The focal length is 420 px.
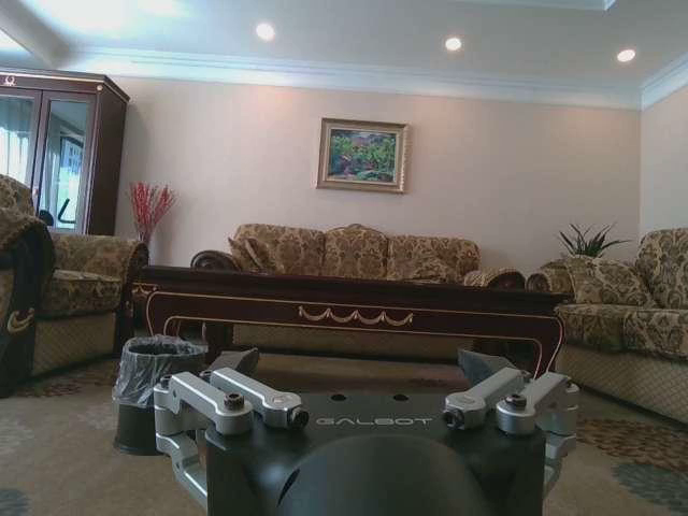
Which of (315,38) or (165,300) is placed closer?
(165,300)

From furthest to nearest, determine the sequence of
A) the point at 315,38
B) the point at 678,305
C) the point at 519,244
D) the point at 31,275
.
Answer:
the point at 519,244 > the point at 315,38 > the point at 678,305 > the point at 31,275

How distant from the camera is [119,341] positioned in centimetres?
226.8

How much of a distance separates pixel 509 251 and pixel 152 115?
11.423 feet

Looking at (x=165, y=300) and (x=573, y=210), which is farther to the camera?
(x=573, y=210)

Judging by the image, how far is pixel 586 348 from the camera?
214.5 centimetres

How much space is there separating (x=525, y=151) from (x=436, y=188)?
901 mm

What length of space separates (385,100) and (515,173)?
1373mm

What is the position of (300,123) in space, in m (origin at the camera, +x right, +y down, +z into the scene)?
(-0.349, -1.270, 3.867)

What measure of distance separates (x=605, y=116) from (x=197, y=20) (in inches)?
146.64

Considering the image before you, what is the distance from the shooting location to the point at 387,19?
3.20m

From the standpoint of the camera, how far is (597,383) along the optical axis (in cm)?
205.8

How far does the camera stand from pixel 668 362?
1640 mm

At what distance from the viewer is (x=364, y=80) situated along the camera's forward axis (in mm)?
3903

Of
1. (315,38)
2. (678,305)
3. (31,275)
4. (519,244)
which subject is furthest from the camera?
(519,244)

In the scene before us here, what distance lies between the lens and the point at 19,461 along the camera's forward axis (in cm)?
101.4

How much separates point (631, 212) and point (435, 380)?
2866 millimetres

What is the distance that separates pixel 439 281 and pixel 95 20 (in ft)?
11.52

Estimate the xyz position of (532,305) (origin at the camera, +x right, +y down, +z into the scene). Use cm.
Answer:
(78.0, 17.9, 168.6)

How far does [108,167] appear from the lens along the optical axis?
360.9cm

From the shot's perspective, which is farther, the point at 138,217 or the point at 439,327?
the point at 138,217

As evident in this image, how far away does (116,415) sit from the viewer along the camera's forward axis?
1.39 meters

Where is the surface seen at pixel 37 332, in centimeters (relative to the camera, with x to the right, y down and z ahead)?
(-117.8, 28.0, 163.4)
